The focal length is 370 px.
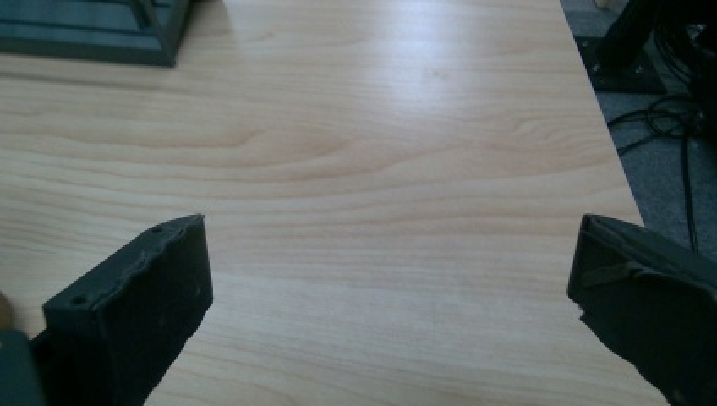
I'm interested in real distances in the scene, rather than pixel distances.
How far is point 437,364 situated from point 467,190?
0.086 m

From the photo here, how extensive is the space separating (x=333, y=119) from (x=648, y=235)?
16.9 centimetres

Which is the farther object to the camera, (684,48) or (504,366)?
(684,48)

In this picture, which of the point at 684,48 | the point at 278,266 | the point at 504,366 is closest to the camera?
the point at 504,366

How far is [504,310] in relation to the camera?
153mm

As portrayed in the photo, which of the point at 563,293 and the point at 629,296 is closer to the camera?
the point at 629,296

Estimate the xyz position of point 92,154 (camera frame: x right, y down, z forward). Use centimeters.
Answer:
(-14.5, -2.6, 20.0)

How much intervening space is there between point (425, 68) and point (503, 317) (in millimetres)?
162

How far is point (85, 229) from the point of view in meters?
0.174

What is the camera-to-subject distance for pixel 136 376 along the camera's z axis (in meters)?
0.063

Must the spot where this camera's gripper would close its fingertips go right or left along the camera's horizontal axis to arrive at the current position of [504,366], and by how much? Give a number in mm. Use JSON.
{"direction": "right", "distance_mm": 48}

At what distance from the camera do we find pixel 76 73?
0.238 meters

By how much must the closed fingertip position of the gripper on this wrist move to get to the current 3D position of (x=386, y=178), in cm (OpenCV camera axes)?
(0.6, -1.9, 7.8)

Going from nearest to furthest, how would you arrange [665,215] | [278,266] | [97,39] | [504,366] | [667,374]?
1. [667,374]
2. [504,366]
3. [278,266]
4. [97,39]
5. [665,215]

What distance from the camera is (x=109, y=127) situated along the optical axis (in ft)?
0.692

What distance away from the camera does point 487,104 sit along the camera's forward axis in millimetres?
221

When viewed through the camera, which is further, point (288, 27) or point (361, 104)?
point (288, 27)

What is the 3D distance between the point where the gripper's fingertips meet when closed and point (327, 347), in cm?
6.4

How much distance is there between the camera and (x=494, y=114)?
21.6 cm

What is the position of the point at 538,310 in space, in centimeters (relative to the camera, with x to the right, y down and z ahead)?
(7.6, 4.5, 15.3)

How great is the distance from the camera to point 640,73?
4.175 ft

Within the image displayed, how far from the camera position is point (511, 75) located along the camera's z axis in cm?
23.6

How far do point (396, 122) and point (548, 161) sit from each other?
8.5 centimetres

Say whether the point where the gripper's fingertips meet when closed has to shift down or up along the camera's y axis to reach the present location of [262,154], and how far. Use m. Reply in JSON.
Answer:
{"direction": "up", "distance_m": 0.032}

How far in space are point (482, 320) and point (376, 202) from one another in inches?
2.83

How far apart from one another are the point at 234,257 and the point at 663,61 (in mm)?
1668

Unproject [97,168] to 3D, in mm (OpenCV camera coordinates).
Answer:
(-139, -18, 194)
